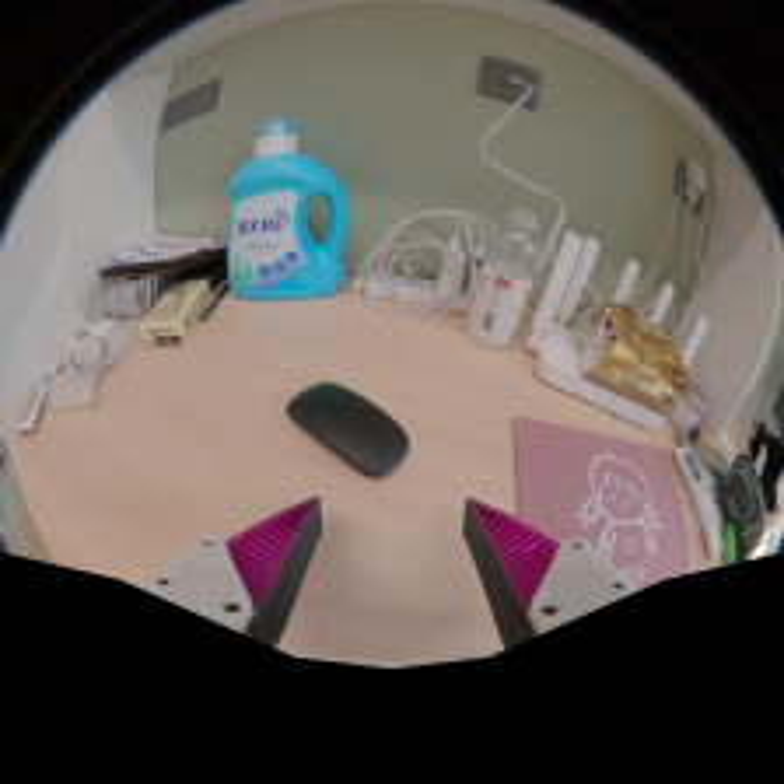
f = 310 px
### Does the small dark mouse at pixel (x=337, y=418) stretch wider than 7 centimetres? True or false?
false

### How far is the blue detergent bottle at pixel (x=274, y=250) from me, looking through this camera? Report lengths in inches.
14 inches

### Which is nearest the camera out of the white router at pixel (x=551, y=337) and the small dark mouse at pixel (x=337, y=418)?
the small dark mouse

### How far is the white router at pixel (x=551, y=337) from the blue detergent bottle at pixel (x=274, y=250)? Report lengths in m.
0.40 metres

